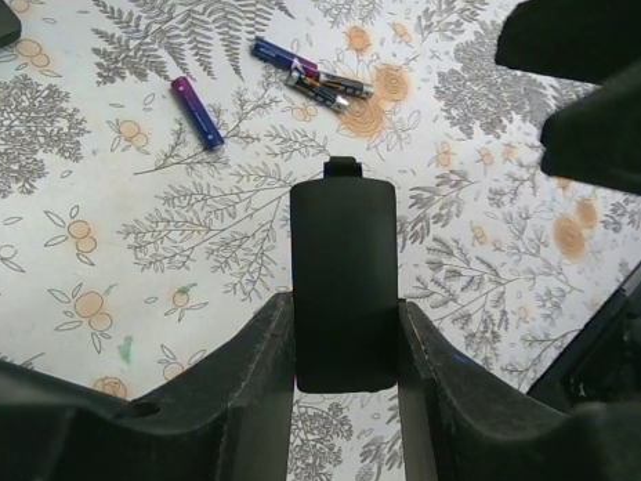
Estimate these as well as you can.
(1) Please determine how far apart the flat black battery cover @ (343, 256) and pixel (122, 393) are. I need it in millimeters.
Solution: 168
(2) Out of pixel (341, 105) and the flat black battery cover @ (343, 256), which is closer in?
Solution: flat black battery cover @ (343, 256)
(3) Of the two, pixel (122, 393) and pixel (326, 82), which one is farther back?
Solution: pixel (326, 82)
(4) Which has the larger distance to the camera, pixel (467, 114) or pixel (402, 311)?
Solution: pixel (467, 114)
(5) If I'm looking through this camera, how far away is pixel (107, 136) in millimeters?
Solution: 284
